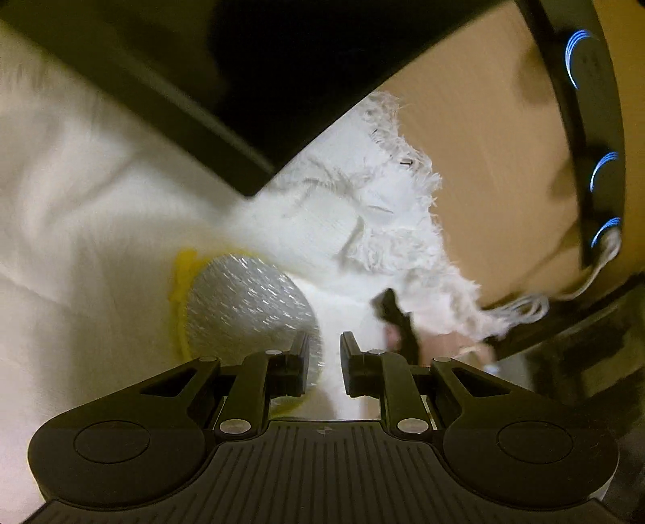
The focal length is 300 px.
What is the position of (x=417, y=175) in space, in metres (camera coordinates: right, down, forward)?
(0.074, -0.075, 0.225)

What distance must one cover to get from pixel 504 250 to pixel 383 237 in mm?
233

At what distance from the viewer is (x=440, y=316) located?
401mm

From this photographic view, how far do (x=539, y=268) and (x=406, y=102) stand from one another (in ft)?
1.209

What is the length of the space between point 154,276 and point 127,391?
0.315 feet

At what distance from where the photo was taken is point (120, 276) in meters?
0.131

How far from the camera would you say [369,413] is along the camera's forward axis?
0.236m

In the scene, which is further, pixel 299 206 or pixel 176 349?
pixel 299 206

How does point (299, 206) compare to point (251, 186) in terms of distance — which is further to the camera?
point (299, 206)

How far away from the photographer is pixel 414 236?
0.277 m

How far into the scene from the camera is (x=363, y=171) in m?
0.206

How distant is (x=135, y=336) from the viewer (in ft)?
0.416

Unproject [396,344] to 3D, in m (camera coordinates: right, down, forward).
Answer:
(0.077, 0.081, 0.314)

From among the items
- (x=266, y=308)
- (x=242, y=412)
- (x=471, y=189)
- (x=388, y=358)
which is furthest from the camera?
(x=471, y=189)

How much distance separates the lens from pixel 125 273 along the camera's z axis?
0.441ft

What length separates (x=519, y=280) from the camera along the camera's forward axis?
1.396 feet

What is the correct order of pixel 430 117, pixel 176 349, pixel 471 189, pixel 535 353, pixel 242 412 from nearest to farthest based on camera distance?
pixel 242 412
pixel 176 349
pixel 430 117
pixel 471 189
pixel 535 353

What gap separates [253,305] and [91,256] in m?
0.103

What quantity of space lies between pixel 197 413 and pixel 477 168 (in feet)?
1.009

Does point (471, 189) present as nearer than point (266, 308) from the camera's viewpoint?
No

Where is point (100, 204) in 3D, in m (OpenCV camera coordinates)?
(-0.123, -0.036, 0.130)

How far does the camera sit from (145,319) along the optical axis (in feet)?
0.441

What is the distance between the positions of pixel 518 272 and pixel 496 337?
133mm
